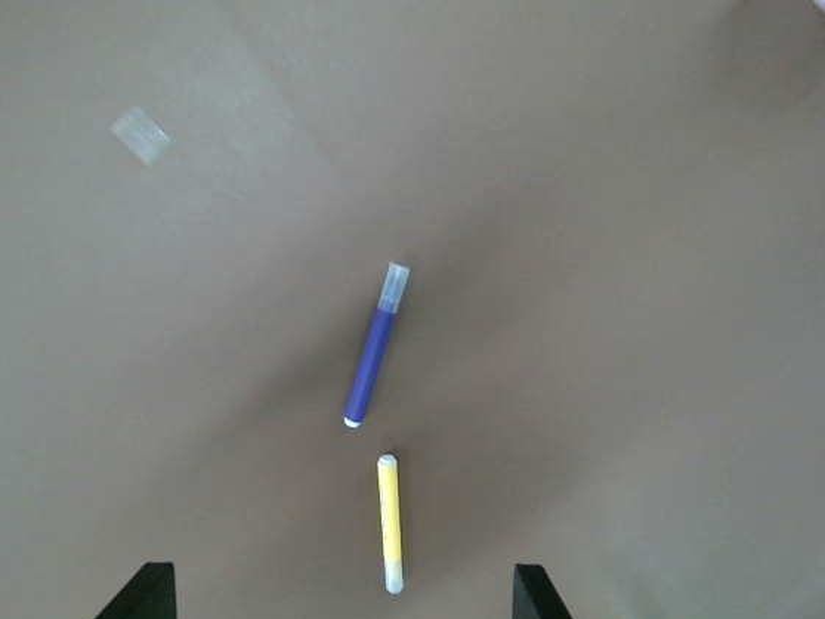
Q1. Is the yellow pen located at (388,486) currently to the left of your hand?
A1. No.

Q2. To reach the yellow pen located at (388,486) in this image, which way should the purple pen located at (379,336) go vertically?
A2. Down.

